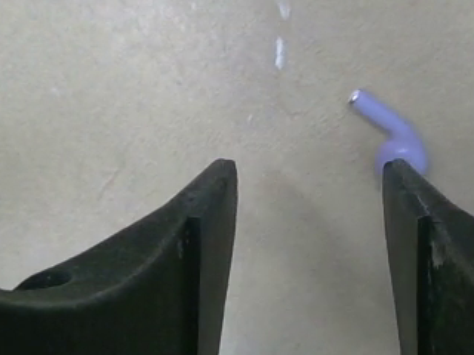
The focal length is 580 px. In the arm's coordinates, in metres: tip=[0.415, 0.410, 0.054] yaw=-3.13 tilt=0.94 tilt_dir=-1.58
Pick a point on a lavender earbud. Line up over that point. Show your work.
Lavender earbud: pixel (403, 147)
Spot straight below the gripper: (307, 166)
Error right in the image ≈ 0.030 m
Error up in the image ≈ 0.006 m
Image right, in the arm's axes = (cos(yaw), sin(yaw)) = (cos(-3.13), sin(-3.13)) = (-1.000, -0.012)
Image up, in the arm's axes = (-sin(yaw), cos(yaw)) = (0.012, -1.000)
Move = error right * image right + error up * image up = 0.030 * (-1.000, -0.012) + 0.006 * (0.012, -1.000) = (-0.030, -0.006) m
Goal = tip + move = (0.415, 0.410) + (-0.030, -0.006) = (0.385, 0.404) m
Length of the move = sqrt((-0.030)^2 + (-0.006)^2) = 0.031 m
Lined up before moving (within 0.02 m)? 0.031 >= 0.02, so no
